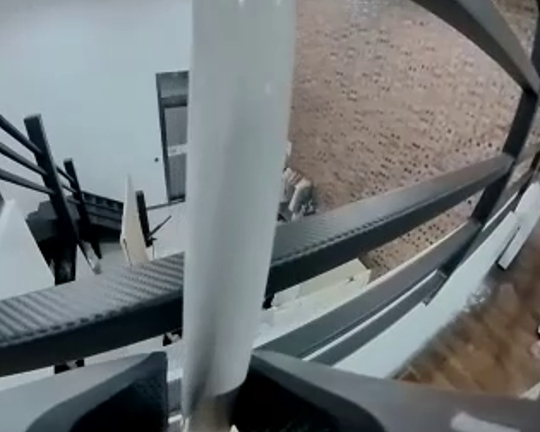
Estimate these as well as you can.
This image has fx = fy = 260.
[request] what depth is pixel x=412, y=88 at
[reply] About 333 centimeters.
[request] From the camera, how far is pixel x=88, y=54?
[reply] 331 centimeters from the camera.
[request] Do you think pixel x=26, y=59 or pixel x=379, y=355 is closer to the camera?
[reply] Should be pixel x=379, y=355.
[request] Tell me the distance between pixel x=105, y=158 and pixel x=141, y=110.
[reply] ~122 centimeters
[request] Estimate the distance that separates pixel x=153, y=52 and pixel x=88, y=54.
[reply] Just about 121 centimeters.
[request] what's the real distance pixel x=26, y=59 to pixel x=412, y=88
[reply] Around 584 centimeters, point to point.
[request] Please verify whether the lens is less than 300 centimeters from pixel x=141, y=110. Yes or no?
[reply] no
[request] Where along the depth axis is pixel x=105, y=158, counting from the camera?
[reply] Around 441 centimeters.
